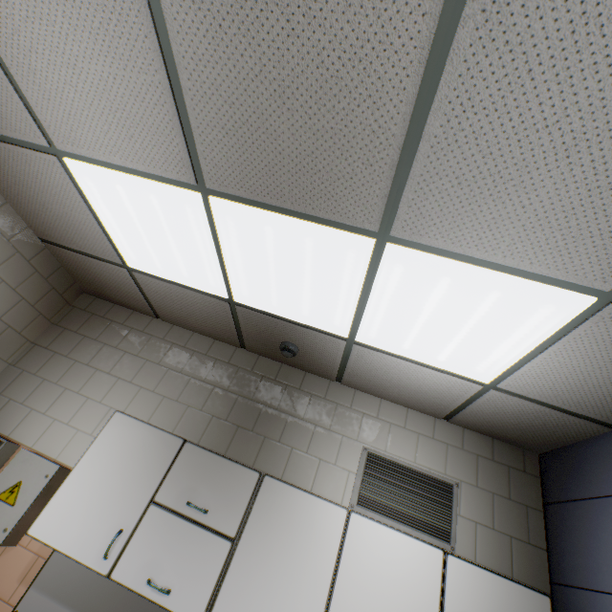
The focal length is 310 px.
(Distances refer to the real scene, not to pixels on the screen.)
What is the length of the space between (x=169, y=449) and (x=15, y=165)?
2221 millimetres

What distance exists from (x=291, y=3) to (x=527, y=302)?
5.10 feet

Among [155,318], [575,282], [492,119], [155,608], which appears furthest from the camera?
[155,318]

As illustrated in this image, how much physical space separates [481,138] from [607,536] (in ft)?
7.99

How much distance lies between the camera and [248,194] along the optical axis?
1.58 metres

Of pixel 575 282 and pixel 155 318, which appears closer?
pixel 575 282

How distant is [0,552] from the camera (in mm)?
2115

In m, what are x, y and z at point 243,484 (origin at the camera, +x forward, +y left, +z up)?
(2.04, 0.42, -1.19)

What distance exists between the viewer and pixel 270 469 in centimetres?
248

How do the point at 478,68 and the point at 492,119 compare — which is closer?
the point at 478,68

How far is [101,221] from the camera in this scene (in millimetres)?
2242

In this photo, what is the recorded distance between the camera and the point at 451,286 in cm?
158

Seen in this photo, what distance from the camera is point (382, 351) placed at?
2281mm

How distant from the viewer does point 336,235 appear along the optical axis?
159 centimetres

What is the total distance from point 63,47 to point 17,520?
2.85m

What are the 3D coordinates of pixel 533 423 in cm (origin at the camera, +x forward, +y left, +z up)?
(229, -170, -88)

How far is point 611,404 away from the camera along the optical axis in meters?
1.84

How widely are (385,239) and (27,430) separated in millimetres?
3258

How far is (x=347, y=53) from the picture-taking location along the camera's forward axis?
1.00 metres

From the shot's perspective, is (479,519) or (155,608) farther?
(479,519)

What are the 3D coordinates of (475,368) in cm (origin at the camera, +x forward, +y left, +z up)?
(203, -113, -42)

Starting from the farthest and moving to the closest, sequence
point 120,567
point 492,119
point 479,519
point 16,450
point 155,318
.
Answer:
point 155,318 > point 16,450 > point 479,519 > point 120,567 > point 492,119

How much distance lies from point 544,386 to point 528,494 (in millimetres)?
1160
